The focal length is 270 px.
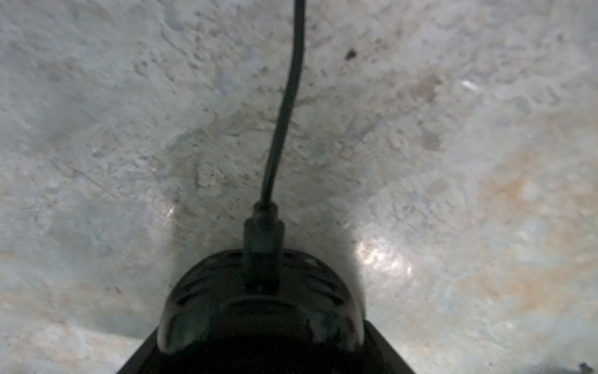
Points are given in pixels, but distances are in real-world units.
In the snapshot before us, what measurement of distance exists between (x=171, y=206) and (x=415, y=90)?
0.073 metres

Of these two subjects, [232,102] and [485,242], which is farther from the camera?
[485,242]

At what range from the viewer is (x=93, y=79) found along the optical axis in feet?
0.200

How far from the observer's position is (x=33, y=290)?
0.079 m

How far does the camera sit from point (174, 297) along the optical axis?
0.069 m

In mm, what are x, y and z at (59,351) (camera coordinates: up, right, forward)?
(-58, -90, 89)

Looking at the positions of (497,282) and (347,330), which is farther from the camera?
(497,282)

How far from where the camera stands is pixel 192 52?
6.2 centimetres

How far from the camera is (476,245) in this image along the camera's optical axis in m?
0.092

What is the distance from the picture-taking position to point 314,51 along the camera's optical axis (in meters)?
0.066

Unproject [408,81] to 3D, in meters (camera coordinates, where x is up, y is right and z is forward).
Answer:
(0.025, 0.027, 0.071)

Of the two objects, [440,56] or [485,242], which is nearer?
[440,56]

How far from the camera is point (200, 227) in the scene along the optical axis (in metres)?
0.078

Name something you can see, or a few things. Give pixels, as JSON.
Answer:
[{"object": "black plug", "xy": [263, 237]}, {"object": "black shaver", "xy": [259, 319]}]

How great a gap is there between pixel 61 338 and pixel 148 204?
64 mm

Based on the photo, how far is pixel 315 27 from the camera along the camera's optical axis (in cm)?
6.4

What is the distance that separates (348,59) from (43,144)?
85 millimetres

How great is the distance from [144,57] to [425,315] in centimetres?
11.5
